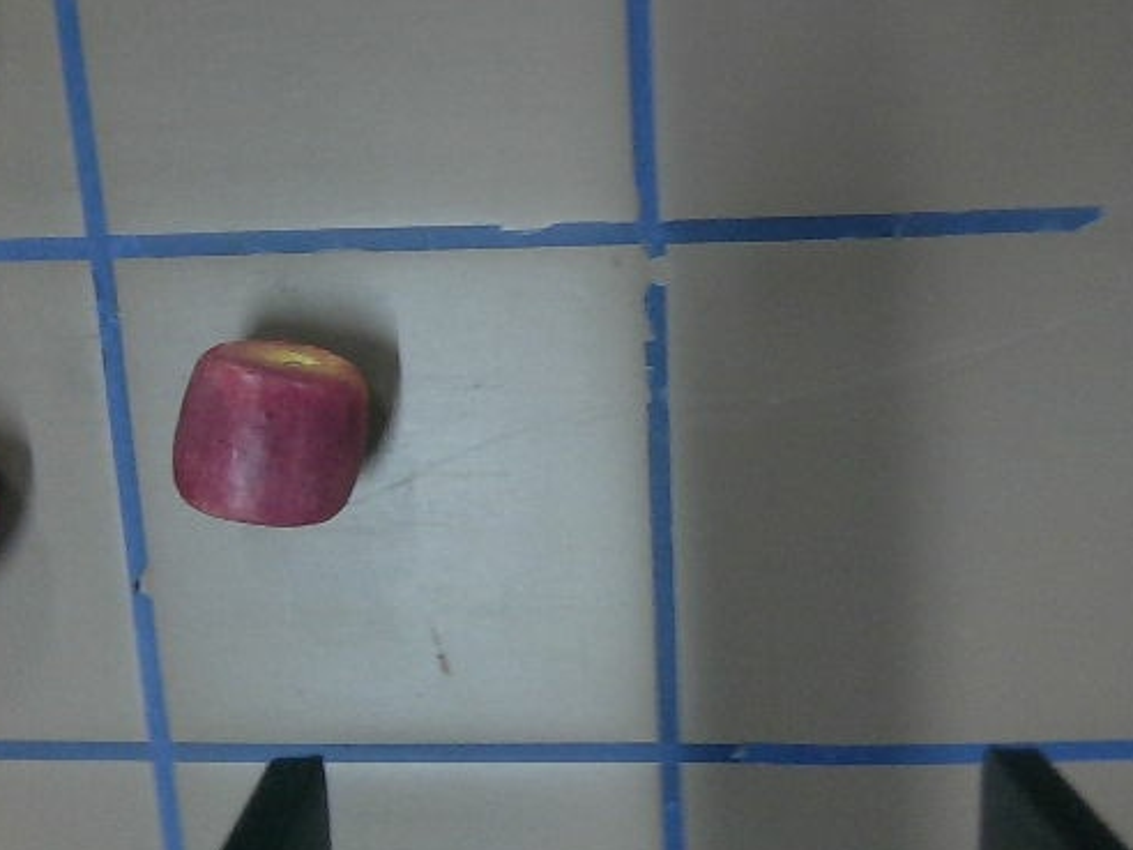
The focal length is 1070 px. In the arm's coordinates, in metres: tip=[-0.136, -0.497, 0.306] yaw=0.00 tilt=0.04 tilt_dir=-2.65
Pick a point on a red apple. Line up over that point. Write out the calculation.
Red apple: pixel (275, 413)
Spot straight below the gripper: (624, 426)
Error right in the picture ≈ -0.135 m
Error up in the picture ≈ 0.017 m
Picture right, in the arm's axes = (cos(yaw), sin(yaw)) = (cos(0.00), sin(0.00)) = (1.000, 0.000)
Picture up, in the arm's axes = (-sin(yaw), cos(yaw)) = (0.000, 1.000)
Move = error right · picture right + error up · picture up = -0.135 · (1.000, 0.000) + 0.017 · (0.000, 1.000) = (-0.135, 0.017) m
Target = tip + move = (-0.136, -0.497) + (-0.135, 0.017) = (-0.271, -0.480) m
Distance to move = √((-0.135)² + 0.017²) = 0.136 m
Lined up already (within 0.02 m)? 0.136 ≥ 0.02, so no
